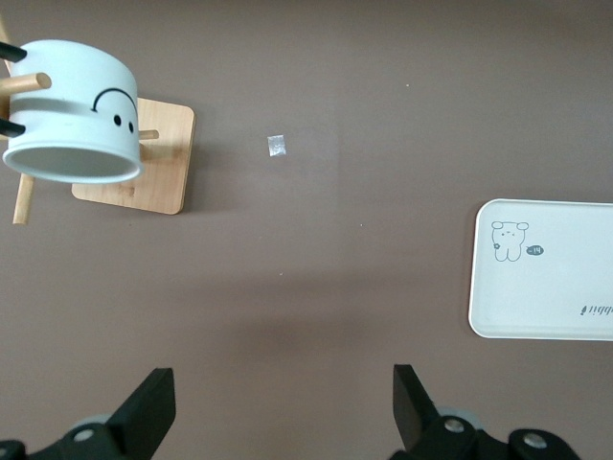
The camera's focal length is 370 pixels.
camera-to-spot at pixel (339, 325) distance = 0.58 m
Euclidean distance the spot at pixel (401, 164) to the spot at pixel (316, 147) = 0.13 m
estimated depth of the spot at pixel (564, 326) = 0.59 m
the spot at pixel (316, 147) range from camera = 0.56 m
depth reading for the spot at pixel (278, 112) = 0.55 m
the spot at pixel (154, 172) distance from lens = 0.54 m
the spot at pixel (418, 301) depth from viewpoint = 0.58 m
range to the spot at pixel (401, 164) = 0.56 m
